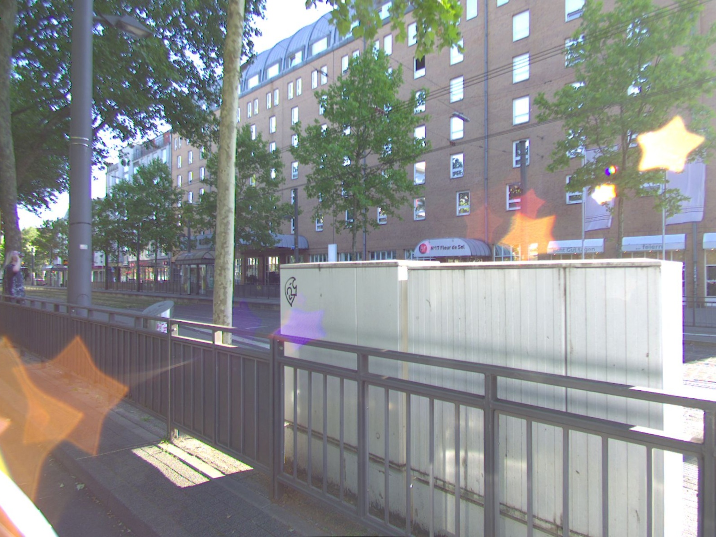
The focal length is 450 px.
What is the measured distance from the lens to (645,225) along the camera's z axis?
24413 millimetres

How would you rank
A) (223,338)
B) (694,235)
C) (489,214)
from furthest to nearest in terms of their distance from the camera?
(489,214) > (694,235) > (223,338)

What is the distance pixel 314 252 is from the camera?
43.4m

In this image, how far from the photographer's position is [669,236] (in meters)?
23.5

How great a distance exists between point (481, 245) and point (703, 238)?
11849 mm

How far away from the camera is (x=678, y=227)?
23.4 m

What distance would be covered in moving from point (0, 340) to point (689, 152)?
1845 centimetres

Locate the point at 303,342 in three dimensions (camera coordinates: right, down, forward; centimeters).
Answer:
(-134, 177, 1104)

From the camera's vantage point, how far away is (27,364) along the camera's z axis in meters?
6.99

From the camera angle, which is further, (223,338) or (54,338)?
(223,338)

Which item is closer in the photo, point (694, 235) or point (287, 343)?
point (287, 343)

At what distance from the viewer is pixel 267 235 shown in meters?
29.1

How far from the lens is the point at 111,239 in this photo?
44272mm

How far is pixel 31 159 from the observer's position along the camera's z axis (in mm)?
19449

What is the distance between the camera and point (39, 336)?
6714 mm

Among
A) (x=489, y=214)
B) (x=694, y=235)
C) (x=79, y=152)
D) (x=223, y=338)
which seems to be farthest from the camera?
(x=489, y=214)

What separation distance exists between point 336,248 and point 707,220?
27.1m

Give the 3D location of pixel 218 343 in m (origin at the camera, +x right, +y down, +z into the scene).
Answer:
(-2.99, 1.57, 9.56)

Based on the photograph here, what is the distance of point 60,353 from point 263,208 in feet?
75.2

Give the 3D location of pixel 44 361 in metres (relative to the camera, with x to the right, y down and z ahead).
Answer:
(-5.00, 1.44, 7.13)

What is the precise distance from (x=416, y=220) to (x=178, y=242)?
2104 cm

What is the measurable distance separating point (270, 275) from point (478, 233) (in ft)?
75.9

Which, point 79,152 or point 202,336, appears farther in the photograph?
point 202,336
